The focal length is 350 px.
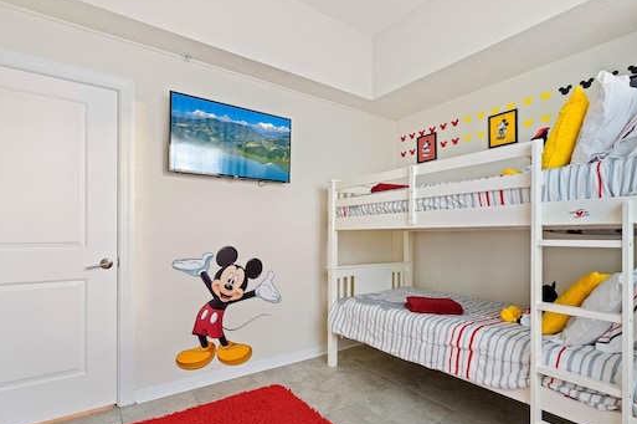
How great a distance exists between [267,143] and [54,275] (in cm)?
167

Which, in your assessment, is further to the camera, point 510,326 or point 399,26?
point 399,26

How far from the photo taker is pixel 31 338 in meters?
1.92

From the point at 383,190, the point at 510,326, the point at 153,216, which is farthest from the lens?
the point at 383,190

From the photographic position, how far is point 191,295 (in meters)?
2.44

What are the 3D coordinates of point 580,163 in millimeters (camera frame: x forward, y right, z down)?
(1614, 1195, -218)

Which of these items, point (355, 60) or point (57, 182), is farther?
point (355, 60)

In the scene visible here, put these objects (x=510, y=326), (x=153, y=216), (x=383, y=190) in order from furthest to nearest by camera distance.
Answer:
(x=383, y=190) > (x=153, y=216) > (x=510, y=326)

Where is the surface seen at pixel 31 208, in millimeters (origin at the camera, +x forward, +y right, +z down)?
(1947, -1642, -19)

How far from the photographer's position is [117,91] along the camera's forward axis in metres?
2.24

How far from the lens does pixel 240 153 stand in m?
2.62

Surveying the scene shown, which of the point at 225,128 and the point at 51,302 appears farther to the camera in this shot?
the point at 225,128

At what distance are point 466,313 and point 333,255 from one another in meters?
1.10

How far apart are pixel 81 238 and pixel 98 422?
43.0 inches

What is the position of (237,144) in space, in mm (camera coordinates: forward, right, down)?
(2604, -607, -499)

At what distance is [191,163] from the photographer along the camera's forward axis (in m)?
2.40

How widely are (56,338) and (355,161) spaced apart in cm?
273

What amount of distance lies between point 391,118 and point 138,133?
2.50m

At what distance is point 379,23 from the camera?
117 inches

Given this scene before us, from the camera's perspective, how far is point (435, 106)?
133 inches

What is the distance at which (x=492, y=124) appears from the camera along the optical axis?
115 inches

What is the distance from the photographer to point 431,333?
203 cm

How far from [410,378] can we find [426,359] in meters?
0.66
